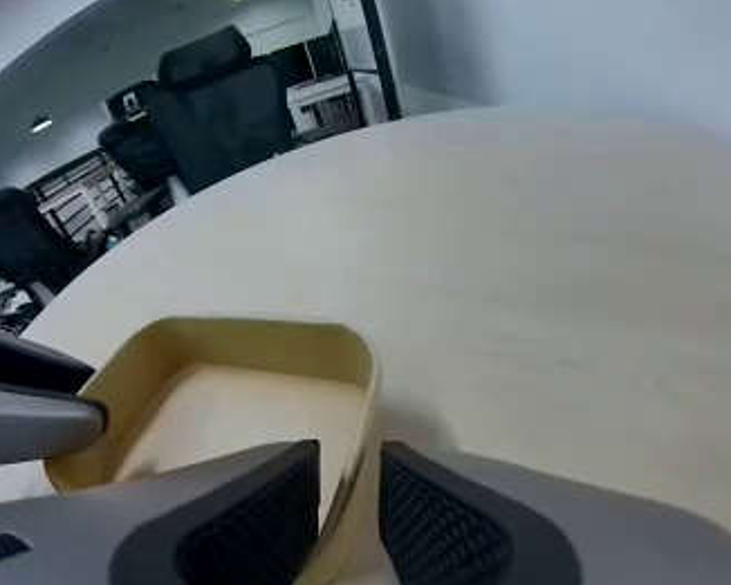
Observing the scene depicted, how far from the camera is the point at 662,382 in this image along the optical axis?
13.8 cm

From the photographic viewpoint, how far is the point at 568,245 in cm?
23.3

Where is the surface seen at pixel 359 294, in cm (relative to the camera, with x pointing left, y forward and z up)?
(0.4, 25.7, -0.2)

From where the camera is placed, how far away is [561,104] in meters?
0.63

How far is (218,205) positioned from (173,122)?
2.756 ft

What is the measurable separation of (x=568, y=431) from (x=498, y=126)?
0.49 m

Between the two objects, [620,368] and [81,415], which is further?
[620,368]

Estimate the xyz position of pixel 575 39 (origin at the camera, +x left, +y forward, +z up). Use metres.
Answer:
(-0.416, 0.498, 0.487)

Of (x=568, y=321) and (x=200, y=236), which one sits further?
(x=200, y=236)

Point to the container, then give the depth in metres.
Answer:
(225, 402), 0.158 metres

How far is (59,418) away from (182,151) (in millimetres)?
1256

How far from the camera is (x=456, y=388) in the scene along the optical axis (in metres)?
0.17

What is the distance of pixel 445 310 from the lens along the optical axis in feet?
0.72

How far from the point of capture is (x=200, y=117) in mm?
1052

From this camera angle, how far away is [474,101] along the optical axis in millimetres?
1061

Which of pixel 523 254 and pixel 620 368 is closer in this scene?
pixel 620 368

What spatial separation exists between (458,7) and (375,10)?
0.33 metres

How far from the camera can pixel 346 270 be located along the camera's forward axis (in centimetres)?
28.6
